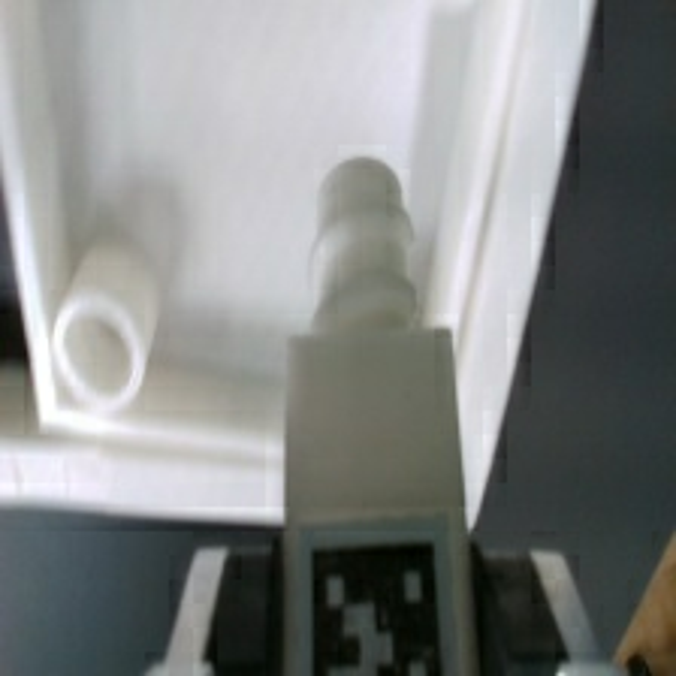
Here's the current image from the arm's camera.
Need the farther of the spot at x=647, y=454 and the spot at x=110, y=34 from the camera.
spot at x=647, y=454

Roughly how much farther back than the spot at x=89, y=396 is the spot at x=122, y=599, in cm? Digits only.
7.9

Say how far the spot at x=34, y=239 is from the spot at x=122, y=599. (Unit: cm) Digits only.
14.0

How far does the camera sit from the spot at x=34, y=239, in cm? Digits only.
19.2

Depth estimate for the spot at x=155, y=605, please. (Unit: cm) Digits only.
28.4

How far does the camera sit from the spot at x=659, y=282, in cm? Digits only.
22.7

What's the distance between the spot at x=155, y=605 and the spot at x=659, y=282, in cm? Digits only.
28.7

